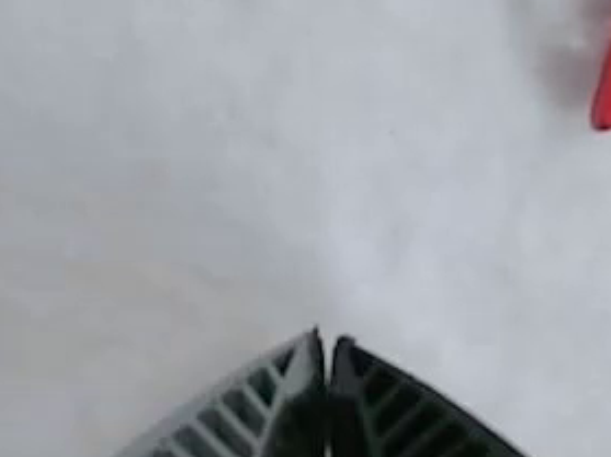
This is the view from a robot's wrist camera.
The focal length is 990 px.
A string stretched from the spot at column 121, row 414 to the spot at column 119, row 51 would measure 5.0 centimetres.
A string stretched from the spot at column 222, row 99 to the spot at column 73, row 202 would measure 2.5 centimetres.
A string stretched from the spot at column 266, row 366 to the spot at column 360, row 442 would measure 1.5 centimetres.
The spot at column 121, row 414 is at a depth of 14.0 centimetres.
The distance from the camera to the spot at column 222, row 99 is 12.7 centimetres.
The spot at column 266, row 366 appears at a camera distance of 11.7 centimetres.
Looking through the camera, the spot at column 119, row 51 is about 12.7 centimetres away.
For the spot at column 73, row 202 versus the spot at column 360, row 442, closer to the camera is the spot at column 360, row 442.
